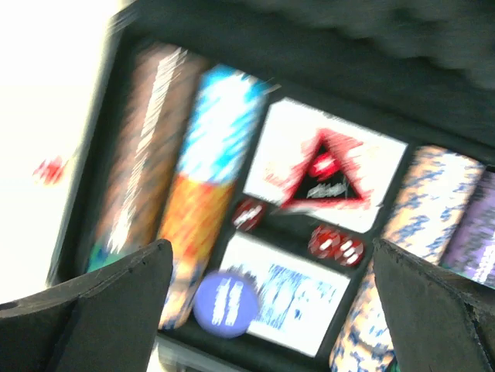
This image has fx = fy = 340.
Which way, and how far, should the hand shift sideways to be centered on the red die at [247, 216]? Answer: left by 0.7 in
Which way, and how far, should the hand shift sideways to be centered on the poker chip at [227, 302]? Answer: left by 1.3 in
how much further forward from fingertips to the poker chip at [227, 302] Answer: 1.0 in
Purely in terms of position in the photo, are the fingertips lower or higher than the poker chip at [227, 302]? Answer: higher
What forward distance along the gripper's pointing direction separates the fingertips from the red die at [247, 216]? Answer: 2.9 in
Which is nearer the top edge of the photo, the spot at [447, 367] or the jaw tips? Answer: the jaw tips
